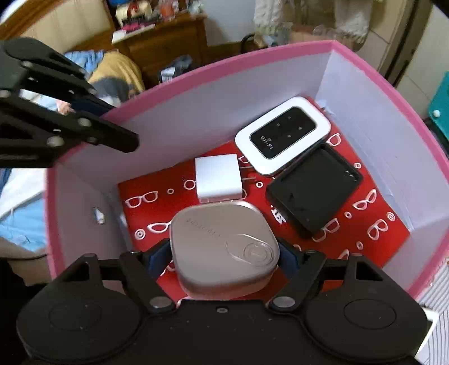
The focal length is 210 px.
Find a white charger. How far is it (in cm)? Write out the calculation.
Pixel: (219, 181)
Opposite edges: (196, 180), (240, 176)
Size in pixels = √((240 − 196)² + (180 − 176)²) = 44 px
Physical size ≈ 4.2 cm
Distance from the camera = focal length × physical size ÷ size in pixels = 210 × 4.2 ÷ 44 = 20.0 cm
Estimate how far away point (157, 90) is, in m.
0.137
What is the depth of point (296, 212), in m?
0.177
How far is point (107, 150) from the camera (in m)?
0.157
